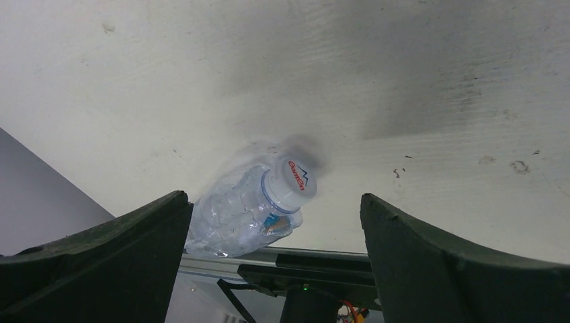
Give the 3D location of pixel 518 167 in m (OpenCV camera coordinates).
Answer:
(0.127, 0.001, 0.155)

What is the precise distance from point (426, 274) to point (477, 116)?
9.9 cm

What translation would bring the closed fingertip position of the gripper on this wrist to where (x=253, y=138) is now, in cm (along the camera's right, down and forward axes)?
(-1.5, -3.5, 4.8)

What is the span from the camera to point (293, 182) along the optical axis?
177 mm

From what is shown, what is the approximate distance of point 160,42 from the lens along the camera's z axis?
16.1cm

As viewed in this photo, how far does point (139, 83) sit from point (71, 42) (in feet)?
0.150

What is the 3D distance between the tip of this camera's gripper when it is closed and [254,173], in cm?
5.4

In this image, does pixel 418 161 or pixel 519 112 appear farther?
pixel 418 161

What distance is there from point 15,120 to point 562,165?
420 mm

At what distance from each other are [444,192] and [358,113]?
0.264ft

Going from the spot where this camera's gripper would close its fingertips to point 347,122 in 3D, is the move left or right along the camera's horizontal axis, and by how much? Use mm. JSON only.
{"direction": "right", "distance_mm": 42}

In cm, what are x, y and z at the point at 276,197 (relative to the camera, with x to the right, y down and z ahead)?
(-0.4, 2.0, 18.0)

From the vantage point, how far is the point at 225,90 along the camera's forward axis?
174 mm

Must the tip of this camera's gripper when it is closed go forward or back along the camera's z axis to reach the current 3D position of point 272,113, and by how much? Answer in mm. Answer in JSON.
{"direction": "forward", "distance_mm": 27}

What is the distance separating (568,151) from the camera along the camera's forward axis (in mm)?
140

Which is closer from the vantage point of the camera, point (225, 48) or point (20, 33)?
point (225, 48)

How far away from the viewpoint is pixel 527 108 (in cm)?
13.0

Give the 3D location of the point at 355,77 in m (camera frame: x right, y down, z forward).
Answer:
(0.036, -0.043, 0.144)

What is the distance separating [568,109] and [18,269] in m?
0.193

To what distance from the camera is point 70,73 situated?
0.202m

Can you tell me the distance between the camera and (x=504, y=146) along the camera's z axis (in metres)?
0.148

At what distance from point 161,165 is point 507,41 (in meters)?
0.249

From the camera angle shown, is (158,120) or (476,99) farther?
(158,120)

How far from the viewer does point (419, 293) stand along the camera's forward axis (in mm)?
83

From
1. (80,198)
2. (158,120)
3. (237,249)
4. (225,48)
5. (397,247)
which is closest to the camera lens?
(397,247)

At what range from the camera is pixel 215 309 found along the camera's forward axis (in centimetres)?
60.9

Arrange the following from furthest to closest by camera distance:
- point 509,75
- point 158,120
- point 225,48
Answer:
point 158,120 > point 225,48 > point 509,75
